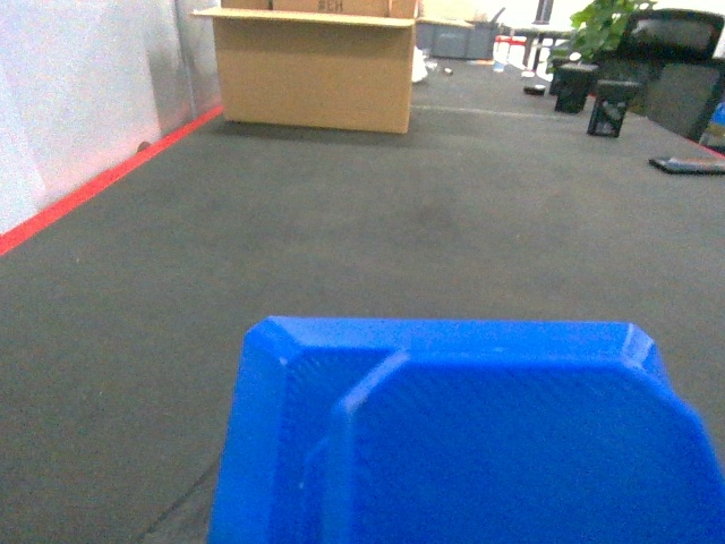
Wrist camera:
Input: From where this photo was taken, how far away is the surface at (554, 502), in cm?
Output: 6.3 cm or so.
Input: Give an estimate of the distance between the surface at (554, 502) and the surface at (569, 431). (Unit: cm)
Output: roughly 1.0 cm
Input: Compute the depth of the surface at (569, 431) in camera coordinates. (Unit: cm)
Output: The depth is 6.3 cm.
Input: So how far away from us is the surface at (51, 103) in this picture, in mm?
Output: Roughly 682 mm.
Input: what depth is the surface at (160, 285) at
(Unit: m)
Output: The surface at (160, 285) sits about 0.514 m away.
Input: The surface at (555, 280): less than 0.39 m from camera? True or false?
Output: False
